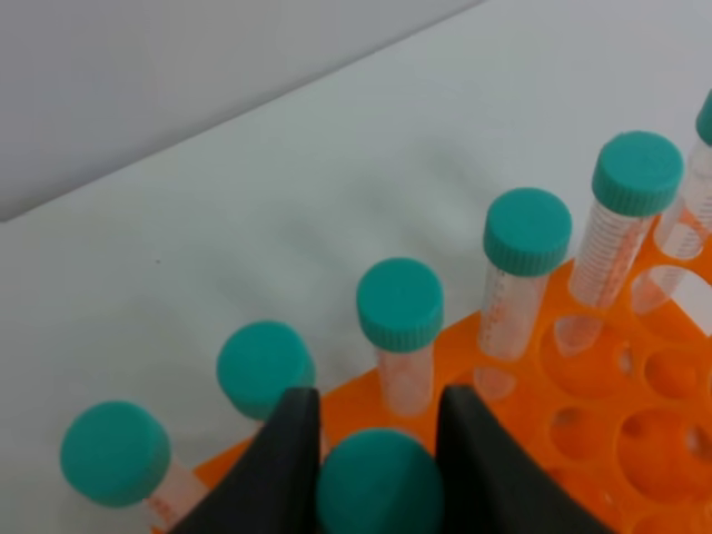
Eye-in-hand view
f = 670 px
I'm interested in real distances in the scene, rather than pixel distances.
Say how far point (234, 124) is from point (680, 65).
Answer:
about 9.4 inches
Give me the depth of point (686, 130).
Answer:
about 13.2 inches
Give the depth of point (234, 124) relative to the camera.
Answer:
about 14.1 inches
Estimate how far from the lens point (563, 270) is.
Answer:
about 9.1 inches
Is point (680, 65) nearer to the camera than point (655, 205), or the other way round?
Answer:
point (655, 205)
